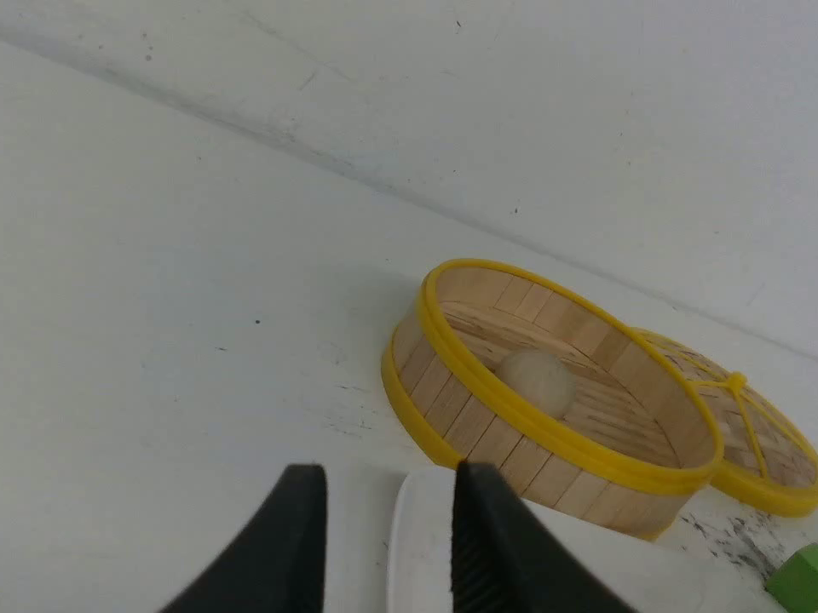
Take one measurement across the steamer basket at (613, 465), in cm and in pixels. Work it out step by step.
Physical size ≈ 21.5 cm
Edges: (395, 330), (717, 468)
Size in pixels = √((717 - 395)² + (468 - 330)²) = 350 px
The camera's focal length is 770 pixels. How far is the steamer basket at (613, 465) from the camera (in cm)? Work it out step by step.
Distance from the camera = focal length × physical size / size in pixels = 770 × 21.5 / 350 = 47.3 cm
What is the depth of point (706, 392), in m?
0.659
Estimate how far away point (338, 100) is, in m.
0.779
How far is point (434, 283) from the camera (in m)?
0.520
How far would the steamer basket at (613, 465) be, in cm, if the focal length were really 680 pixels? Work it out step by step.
Distance from the camera = focal length × physical size / size in pixels = 680 × 21.5 / 350 = 41.8 cm
